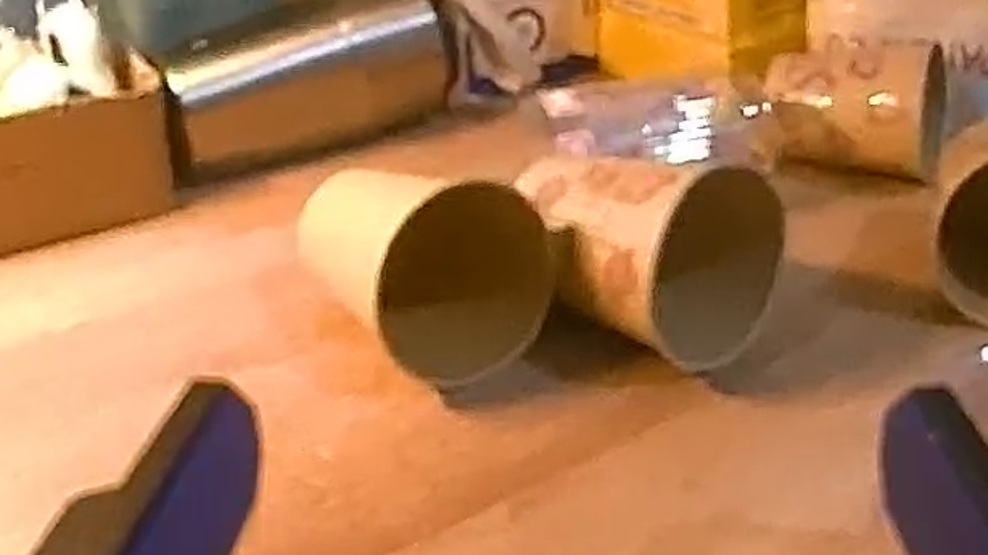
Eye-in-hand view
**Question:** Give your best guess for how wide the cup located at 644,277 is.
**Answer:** 5.8 centimeters

